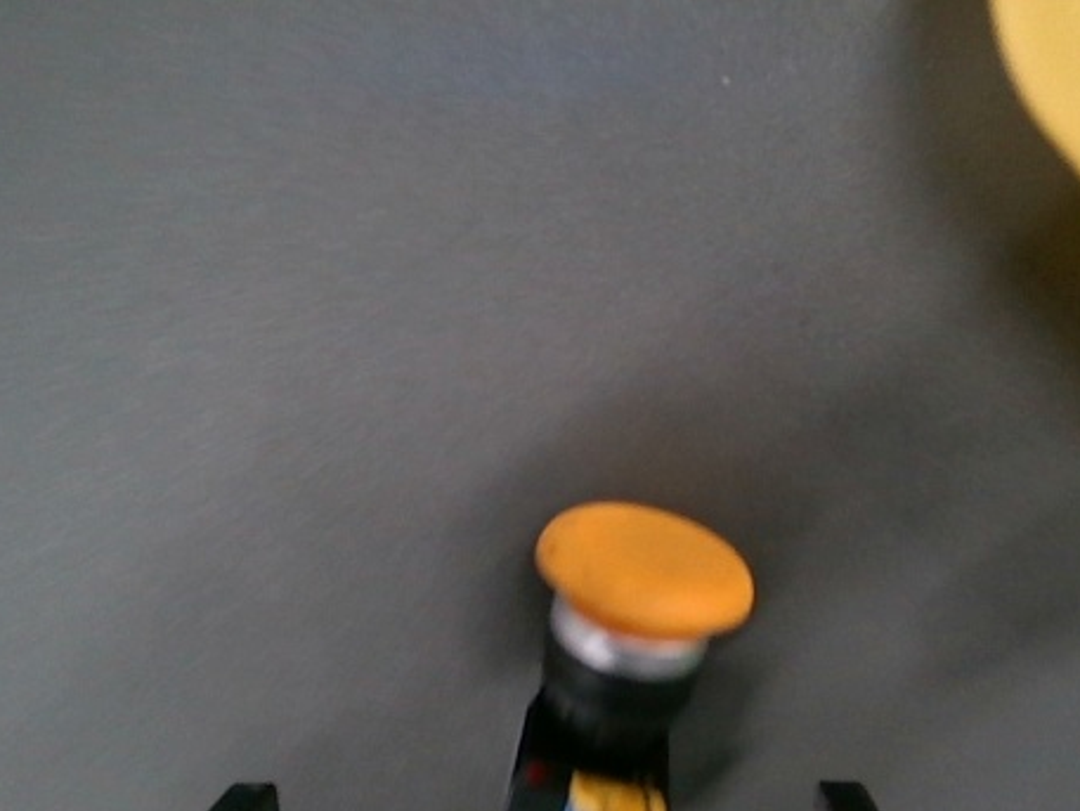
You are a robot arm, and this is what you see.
**Question:** Can u tell how long the orange-yellow button at x=648, y=573 is
Give it in cm.
**Answer:** 3.9

**Question:** What distance is the orange-yellow button at x=648, y=573 from the camera at, in cm?
**Answer:** 15.8

